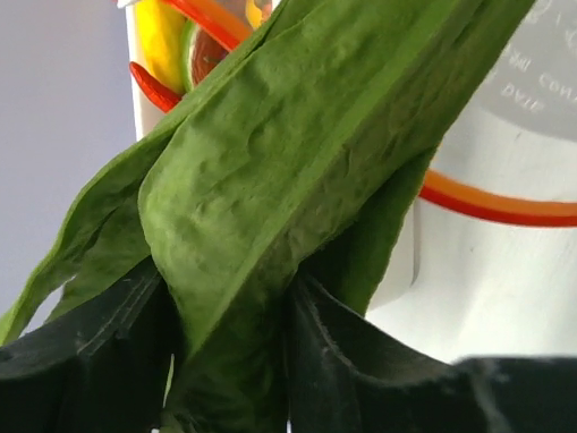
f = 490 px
The spot at (262,112) is at a depth of 10.9 centimeters.
In this photo, of the spot at (93,391) and the spot at (294,87), the one closer to the camera is the spot at (93,391).
In this image, the depth of the spot at (221,237) is roughly 10.9 centimeters.
Looking through the camera, the spot at (264,239) is about 10.8 centimeters away.
